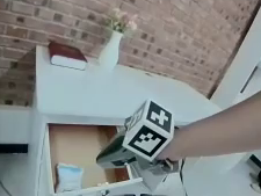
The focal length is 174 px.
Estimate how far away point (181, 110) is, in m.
1.111
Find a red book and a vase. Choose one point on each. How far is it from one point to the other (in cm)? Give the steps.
Red book: at (67, 55), depth ≈ 87.2 cm
Vase: at (112, 48), depth ≈ 110.7 cm
Difference across the image ≈ 22.9 cm
Depth difference = 110.7 - 87.2 = 23.5 cm
Straight-line distance = √(difference across the image² + depth difference²) = √(22.9² + 23.5²) = 32.8 cm
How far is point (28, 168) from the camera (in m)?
1.228
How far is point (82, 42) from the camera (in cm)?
115.8
